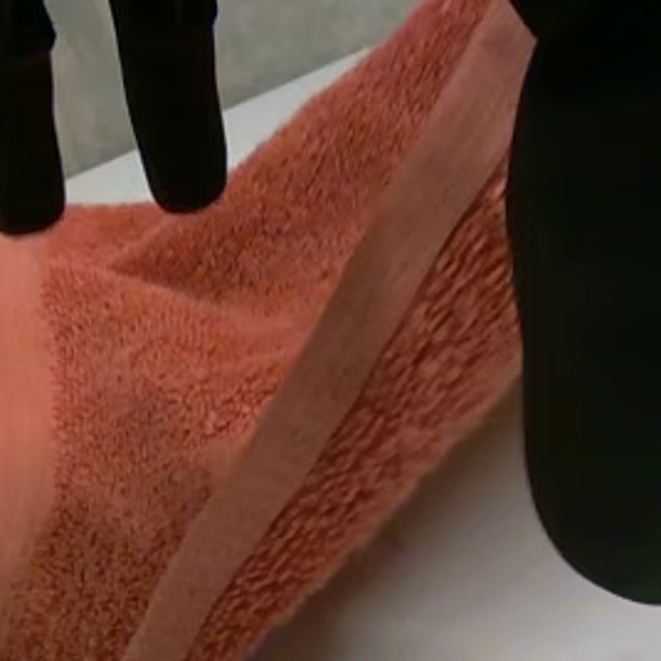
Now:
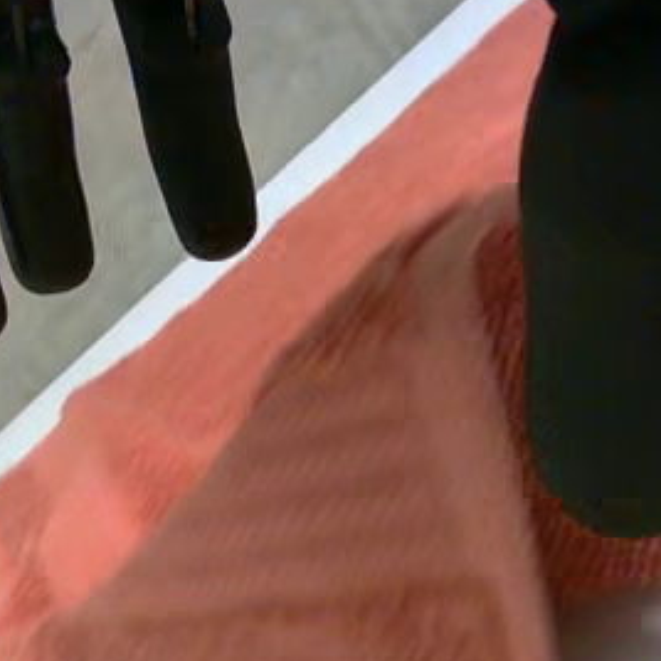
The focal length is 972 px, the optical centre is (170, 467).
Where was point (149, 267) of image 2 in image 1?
out of view
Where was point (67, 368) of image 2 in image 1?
out of view
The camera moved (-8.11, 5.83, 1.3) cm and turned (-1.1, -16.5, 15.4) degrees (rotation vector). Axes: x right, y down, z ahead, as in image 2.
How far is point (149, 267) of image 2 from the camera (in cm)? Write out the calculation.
In image 1: out of view, so can't triangulate
Depth: about 63.6 cm
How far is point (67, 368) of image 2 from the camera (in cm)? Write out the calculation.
In image 1: out of view, so can't triangulate
Depth: about 63.2 cm
